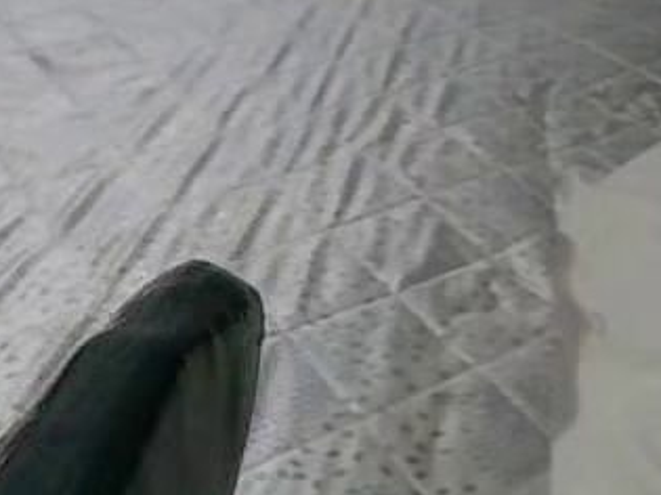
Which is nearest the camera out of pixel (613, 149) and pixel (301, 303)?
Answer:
Pixel (301, 303).
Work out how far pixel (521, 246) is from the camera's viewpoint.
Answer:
Approximately 0.707 m.
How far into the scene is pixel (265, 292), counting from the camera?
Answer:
Approximately 0.667 m.
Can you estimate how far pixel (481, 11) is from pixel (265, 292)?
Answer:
Approximately 0.596 m.
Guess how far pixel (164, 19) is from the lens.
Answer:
Approximately 1.082 m.
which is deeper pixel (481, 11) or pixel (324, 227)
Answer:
Pixel (481, 11).
